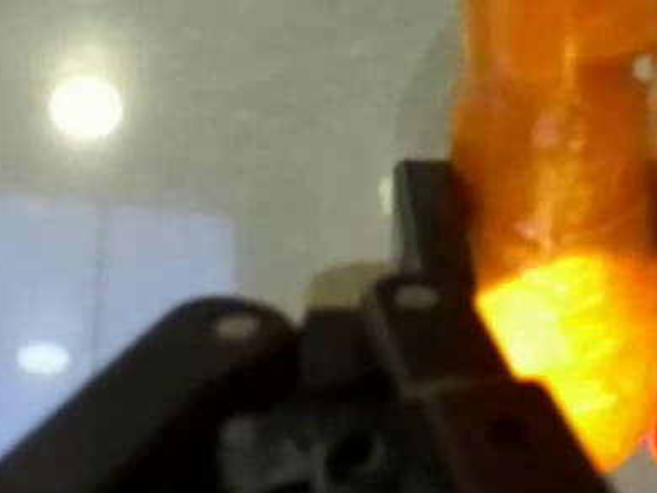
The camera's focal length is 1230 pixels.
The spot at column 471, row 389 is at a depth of 10.4cm.
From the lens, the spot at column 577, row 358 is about 16.6cm away.
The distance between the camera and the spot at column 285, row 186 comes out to 53.0cm.
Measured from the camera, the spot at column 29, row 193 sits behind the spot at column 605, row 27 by 36.9cm.
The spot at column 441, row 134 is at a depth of 51.1cm.
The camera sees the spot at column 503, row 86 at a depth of 15.4cm.
